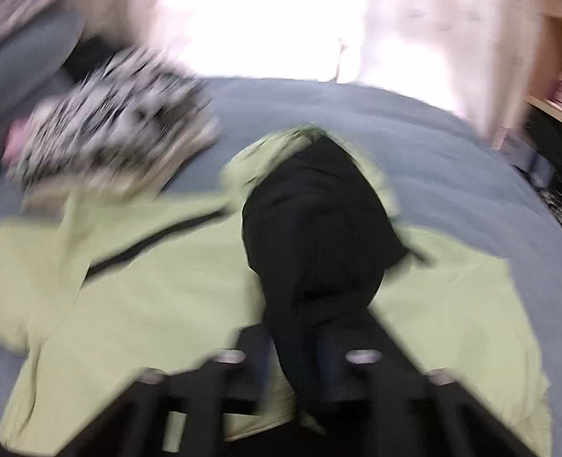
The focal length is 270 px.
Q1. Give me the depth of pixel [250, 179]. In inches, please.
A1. 14.7 inches

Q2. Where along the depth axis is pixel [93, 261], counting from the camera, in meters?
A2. 0.258 meters

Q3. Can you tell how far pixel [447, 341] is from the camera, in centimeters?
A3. 21.7 centimeters

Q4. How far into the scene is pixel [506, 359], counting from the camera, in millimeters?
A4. 189 millimeters

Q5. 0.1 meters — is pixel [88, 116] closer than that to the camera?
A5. no

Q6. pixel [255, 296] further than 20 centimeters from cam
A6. yes

